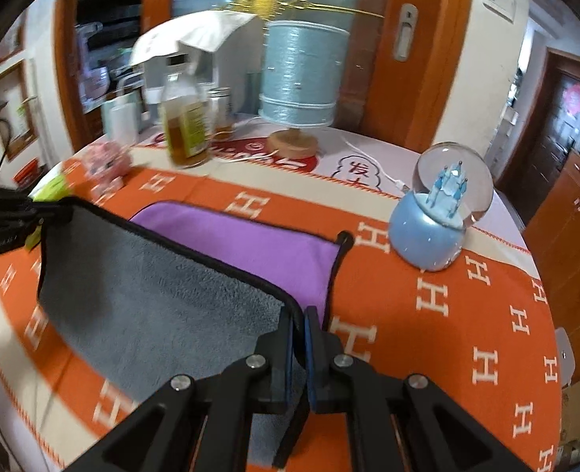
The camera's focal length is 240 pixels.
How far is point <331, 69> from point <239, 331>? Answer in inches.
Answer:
15.0 in
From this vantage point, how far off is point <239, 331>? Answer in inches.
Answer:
5.4 in
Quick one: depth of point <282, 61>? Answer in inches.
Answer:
12.2 in
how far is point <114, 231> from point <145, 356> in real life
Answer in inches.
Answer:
4.7 in
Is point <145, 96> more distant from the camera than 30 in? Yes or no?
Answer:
no
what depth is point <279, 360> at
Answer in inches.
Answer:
3.1 in
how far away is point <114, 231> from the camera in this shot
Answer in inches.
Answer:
7.3 in
